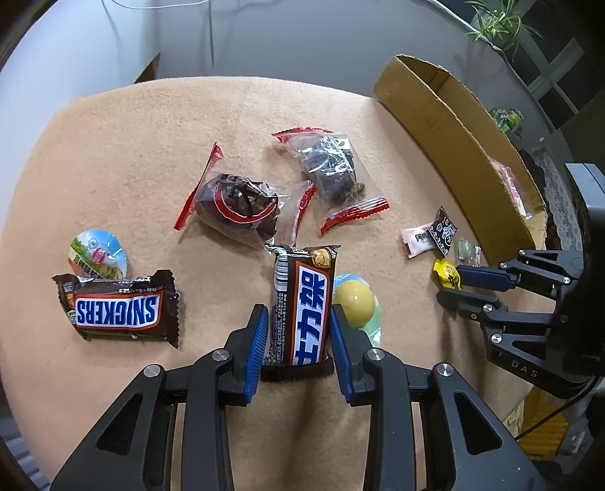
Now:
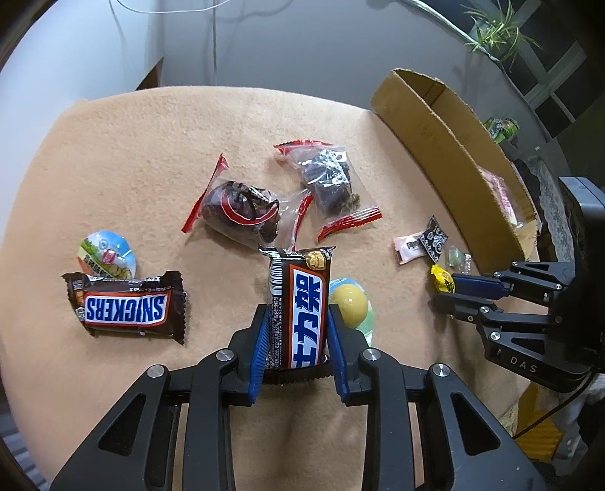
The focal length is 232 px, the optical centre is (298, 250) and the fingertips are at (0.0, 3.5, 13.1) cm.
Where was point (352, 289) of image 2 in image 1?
[357, 286]
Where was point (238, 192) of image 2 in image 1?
[232, 187]
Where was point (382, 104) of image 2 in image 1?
[384, 91]
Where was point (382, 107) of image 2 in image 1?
[385, 94]
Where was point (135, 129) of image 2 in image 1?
[128, 123]
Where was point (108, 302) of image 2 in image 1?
[98, 304]
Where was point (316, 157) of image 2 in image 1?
[317, 144]
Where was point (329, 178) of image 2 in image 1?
[331, 166]
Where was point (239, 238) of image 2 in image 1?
[235, 235]
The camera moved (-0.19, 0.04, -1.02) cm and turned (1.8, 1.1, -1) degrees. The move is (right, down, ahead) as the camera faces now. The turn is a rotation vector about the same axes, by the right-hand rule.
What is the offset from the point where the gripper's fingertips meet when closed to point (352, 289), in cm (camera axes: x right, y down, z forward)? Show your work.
In image 1: (357, 286)
Lens distortion: small
With the camera's turn undone = (357, 286) rotated by (-1.8, -1.1, 1) degrees = (352, 294)
Shift in y = 294 - 289 = 5 px, too small to triangulate
Depth by eye ≈ 13.7 cm
Right of the camera = (x - centre x) × depth / focal length = (352 - 298) × 13.7 / 232 = 3.2 cm
Down from the camera = (y - centre y) × depth / focal length = (289 - 250) × 13.7 / 232 = 2.3 cm
From the fingertips = (right, down, depth) - fingertips = (3.2, 2.3, 13.7) - (0.0, 3.5, 13.1) = (3.2, -1.2, 0.6) cm
Is that point where the fingertips would close? maybe
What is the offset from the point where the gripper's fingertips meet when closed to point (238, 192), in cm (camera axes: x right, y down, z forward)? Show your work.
In image 1: (232, 187)
Lens distortion: small
With the camera's turn undone = (232, 187) rotated by (-1.8, -1.1, 1) degrees = (229, 193)
Shift in x = 229 - 238 = -9 px, too small to triangulate
Depth by eye ≈ 11.8 cm
Right of the camera ≈ -3.2 cm
Down from the camera ≈ -3.1 cm
From the fingertips = (right, down, depth) - fingertips = (-3.2, -3.1, 11.8) - (0.0, 3.5, 13.1) = (-3.2, -6.6, -1.3) cm
Is that point where the fingertips would close? no
